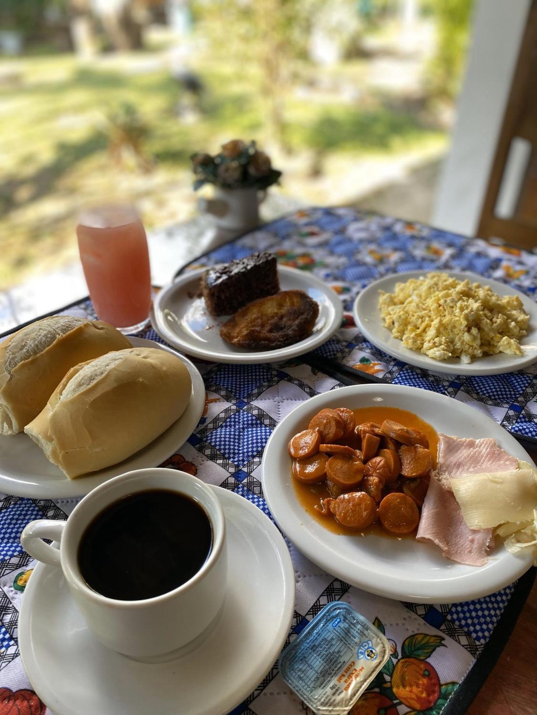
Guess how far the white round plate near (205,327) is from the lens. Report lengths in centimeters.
Roughly 68.6 cm from the viewpoint.

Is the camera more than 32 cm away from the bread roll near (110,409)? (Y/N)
Y

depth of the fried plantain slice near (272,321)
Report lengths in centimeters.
About 65.8 cm.

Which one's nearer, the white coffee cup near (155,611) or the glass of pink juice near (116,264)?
The white coffee cup is the nearer one.

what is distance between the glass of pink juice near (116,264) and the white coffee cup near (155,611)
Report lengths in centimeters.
Around 36.3 cm, point to point.

